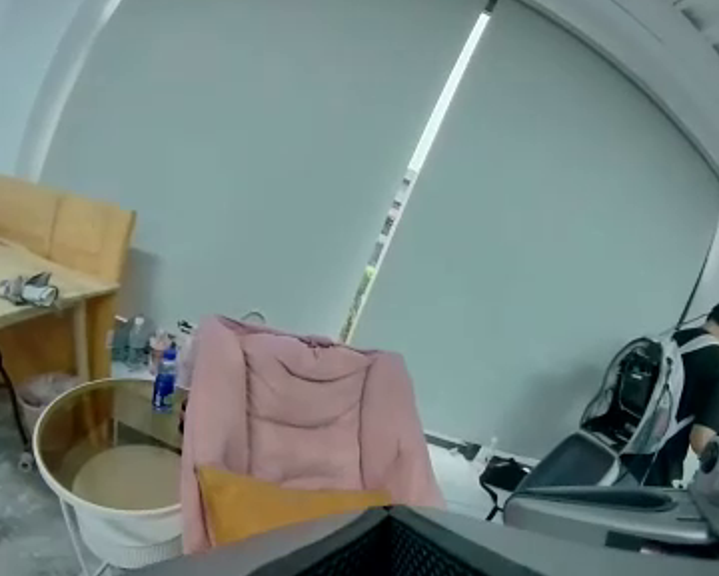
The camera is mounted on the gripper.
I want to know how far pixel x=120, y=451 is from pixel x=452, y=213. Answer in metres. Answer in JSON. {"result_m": 1.58}
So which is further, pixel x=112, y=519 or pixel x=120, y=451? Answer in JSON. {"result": "pixel x=120, y=451"}
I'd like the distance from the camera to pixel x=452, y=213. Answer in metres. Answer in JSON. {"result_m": 1.21}
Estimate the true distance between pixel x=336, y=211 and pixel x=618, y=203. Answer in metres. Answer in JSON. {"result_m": 1.33}
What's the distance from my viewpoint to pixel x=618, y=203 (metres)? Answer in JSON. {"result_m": 1.21}
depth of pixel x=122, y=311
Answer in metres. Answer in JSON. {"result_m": 1.27}
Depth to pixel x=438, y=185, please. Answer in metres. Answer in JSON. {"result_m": 1.20}
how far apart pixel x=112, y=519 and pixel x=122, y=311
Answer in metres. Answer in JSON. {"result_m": 1.09}
